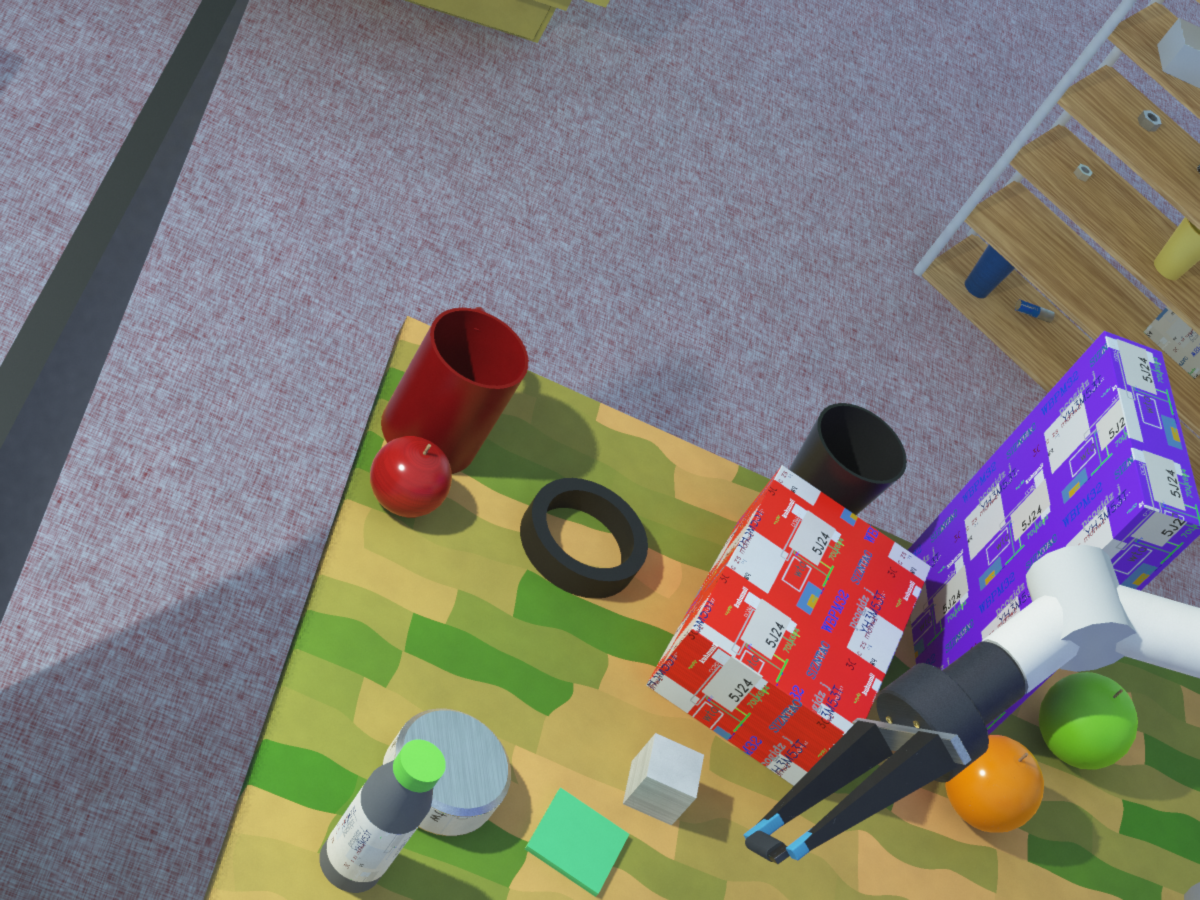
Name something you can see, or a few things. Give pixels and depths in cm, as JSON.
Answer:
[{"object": "cube", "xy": [663, 779], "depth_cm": 145.1}]

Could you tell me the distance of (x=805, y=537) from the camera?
161.9cm

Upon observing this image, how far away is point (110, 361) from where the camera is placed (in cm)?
264.4

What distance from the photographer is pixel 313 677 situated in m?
1.426

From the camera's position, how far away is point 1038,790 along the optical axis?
5.172 ft

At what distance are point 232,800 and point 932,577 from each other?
963 mm

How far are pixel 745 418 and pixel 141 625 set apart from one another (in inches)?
42.48

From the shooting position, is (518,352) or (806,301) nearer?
(518,352)

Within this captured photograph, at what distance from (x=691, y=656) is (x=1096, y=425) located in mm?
356

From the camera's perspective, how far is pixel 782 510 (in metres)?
1.627

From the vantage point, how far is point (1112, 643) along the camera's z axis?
1.314m

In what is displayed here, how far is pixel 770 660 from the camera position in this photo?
4.974ft

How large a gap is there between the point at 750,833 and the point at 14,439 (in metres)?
0.506

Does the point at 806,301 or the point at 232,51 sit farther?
the point at 806,301

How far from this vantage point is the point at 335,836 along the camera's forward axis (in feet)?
4.310

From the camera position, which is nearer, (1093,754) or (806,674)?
(806,674)

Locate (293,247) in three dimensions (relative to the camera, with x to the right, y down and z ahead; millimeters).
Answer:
(-442, -292, 2928)

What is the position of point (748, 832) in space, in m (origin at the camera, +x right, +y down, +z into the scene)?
(0.093, 0.240, 1.273)
